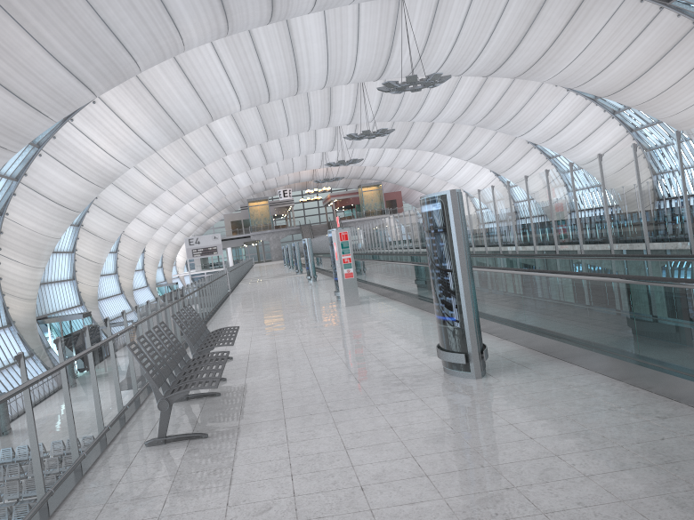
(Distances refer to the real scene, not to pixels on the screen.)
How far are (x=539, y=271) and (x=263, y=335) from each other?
6918 mm

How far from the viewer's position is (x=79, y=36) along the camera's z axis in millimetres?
27369

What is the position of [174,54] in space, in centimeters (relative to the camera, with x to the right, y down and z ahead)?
(-742, -886, 3350)

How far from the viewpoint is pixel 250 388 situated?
9018 mm

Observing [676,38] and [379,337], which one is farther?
[676,38]

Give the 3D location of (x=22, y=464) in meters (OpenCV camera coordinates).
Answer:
(-2.08, 1.31, 5.00)

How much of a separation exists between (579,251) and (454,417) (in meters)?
5.92

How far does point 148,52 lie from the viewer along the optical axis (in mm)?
30948

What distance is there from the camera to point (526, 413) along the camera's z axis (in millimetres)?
6221

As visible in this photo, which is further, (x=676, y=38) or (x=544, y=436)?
(x=676, y=38)

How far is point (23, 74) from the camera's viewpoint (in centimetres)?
2743

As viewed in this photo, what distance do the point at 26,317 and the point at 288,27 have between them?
23.8m

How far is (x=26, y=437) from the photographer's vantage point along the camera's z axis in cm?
513

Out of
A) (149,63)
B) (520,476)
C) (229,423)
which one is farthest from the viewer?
(149,63)

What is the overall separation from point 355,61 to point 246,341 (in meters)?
36.5

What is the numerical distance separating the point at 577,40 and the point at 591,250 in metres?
39.9

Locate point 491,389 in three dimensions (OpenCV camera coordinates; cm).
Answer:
(131, 118, 727)

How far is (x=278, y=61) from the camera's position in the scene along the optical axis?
45.4 metres

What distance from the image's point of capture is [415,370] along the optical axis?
28.9ft

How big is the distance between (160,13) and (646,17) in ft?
97.5

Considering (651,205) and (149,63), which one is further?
(149,63)

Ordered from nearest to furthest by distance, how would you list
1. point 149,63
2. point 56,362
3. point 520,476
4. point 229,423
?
point 520,476 < point 56,362 < point 229,423 < point 149,63

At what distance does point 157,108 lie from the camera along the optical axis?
4500 centimetres
